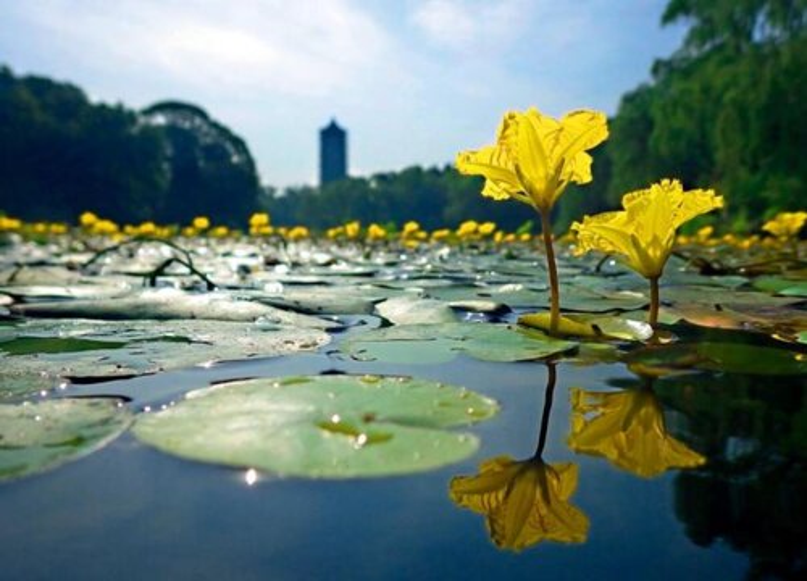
Of the two objects, the yellow flower seen at (644, 225) and the round floating leaf seen at (321, 425), the larger is the round floating leaf.
Between the round floating leaf seen at (321, 425) and the flower stem seen at (551, 273), the more distant from the lens is the flower stem.
